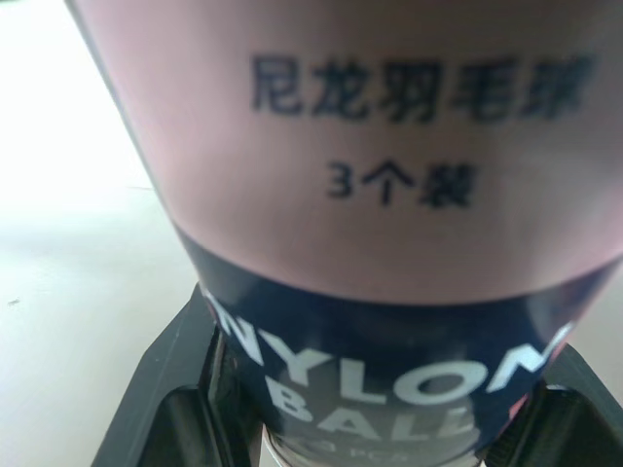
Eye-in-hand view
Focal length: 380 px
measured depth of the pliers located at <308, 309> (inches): Not visible
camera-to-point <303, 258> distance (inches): 1.8
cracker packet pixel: Can't see any cracker packet
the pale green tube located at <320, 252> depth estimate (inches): No pale green tube in view
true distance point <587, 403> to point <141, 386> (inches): 2.6
